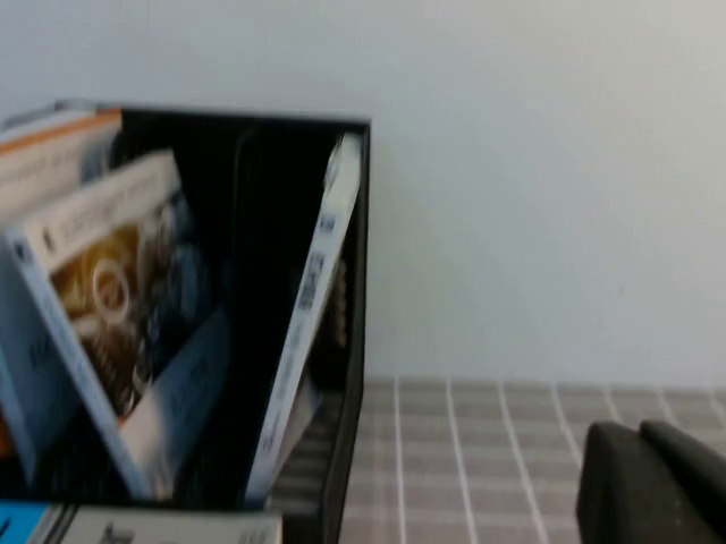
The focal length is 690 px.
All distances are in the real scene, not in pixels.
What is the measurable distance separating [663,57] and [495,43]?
12.5cm

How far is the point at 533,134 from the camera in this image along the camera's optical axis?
548mm

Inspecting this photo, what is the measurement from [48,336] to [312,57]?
0.934 feet

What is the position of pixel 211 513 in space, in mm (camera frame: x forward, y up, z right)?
(356, -117, -77)

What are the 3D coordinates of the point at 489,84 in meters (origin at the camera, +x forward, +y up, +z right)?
(0.539, 0.158, 0.100)

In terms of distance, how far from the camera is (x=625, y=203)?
0.56 metres

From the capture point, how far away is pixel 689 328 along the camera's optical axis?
1.968 feet

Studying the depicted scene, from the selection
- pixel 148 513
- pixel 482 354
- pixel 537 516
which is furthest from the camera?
pixel 482 354

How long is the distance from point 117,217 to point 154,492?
16.8 cm

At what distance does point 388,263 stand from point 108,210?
24.8 cm

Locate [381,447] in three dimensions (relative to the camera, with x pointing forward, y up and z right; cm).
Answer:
(53.6, -12.5, 1.6)

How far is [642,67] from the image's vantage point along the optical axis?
0.52m

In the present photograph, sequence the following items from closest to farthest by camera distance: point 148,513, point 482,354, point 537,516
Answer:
1. point 148,513
2. point 537,516
3. point 482,354

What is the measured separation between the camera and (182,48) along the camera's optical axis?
0.54 m

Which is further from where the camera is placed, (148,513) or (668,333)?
(668,333)

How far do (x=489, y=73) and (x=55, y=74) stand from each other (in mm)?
339

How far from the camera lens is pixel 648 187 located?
1.824 ft

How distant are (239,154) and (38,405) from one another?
0.21 m

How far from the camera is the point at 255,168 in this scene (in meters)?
0.51

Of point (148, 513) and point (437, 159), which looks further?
point (437, 159)

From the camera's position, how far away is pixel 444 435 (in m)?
0.55

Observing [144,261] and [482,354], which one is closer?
[144,261]

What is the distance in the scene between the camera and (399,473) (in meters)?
0.51
